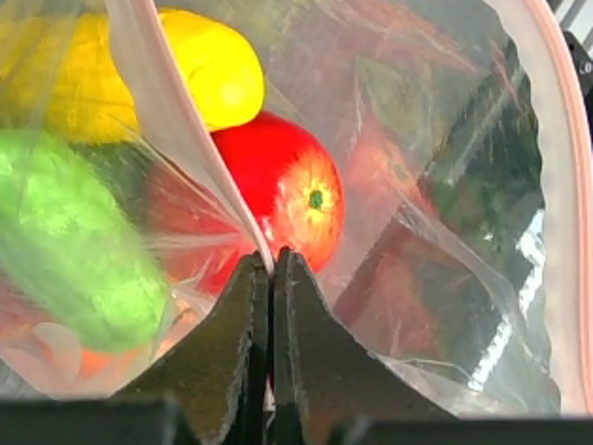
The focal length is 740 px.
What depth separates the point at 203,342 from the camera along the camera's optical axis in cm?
9.9

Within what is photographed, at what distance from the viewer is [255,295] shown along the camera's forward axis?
12.0 centimetres

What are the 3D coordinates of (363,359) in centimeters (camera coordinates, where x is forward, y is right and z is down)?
(9.4, 0.8, 1.7)

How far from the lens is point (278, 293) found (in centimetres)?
12.3

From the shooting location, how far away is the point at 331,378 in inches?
3.46

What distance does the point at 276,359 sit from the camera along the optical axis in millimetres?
98

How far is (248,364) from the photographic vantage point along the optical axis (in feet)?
0.306

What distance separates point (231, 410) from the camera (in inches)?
3.01

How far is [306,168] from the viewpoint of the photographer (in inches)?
11.21

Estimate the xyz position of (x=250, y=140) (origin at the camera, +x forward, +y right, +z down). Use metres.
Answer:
(0.277, -0.017, -0.031)

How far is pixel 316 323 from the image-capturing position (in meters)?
0.108

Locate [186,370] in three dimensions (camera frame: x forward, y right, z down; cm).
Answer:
(8.9, -1.3, 1.7)
